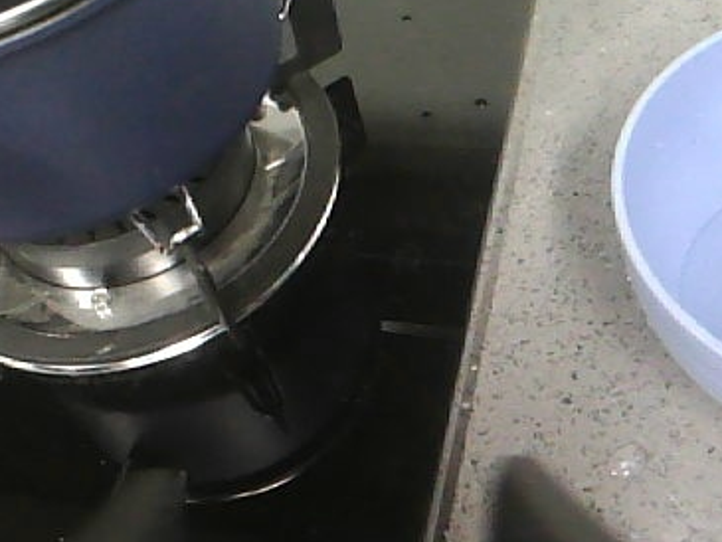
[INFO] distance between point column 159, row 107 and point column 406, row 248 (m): 0.11
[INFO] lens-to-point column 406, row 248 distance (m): 0.36
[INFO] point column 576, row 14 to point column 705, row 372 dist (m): 0.22
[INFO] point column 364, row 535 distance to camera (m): 0.30
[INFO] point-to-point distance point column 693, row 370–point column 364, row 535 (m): 0.11
